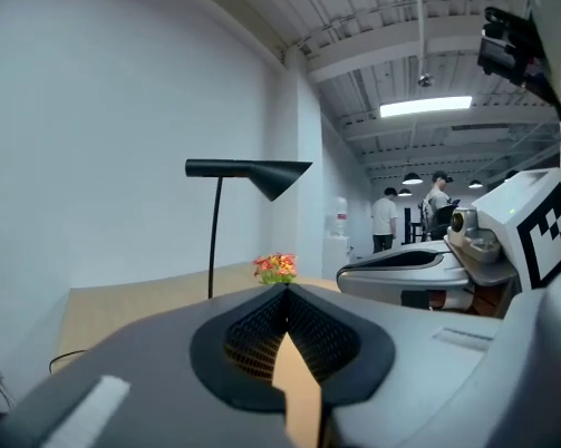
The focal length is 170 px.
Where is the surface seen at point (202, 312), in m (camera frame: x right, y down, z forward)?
(-0.035, 0.041, 0.070)

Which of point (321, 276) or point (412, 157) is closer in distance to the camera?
point (321, 276)

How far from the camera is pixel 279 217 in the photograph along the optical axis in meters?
1.333

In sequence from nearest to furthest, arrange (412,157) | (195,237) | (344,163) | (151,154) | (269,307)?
(269,307) < (151,154) < (195,237) < (344,163) < (412,157)

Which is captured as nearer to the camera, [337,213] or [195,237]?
[195,237]

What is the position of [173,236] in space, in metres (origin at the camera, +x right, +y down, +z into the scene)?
(-0.519, 0.073, 0.747)

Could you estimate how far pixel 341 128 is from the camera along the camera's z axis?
9.246 feet

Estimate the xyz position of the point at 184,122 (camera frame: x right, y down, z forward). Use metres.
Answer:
(-0.519, -0.529, 0.725)

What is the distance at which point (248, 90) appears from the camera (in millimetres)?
1047

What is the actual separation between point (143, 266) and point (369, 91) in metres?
3.209

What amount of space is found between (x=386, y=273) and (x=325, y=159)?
251.6cm

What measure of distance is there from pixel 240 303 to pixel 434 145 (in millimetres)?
5388

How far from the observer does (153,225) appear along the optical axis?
667 millimetres

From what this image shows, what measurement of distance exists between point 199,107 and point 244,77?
0.557 meters

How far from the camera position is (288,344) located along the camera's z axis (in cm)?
37.7

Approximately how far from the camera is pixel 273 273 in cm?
55.5

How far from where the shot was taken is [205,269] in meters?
0.902

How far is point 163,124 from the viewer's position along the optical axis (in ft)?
2.097

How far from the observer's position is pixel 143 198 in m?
0.620

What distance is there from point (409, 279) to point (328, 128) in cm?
287.9

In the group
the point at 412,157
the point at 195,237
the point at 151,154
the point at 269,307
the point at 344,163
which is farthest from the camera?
the point at 412,157

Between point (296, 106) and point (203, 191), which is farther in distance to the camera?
point (296, 106)

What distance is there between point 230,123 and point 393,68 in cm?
223.7
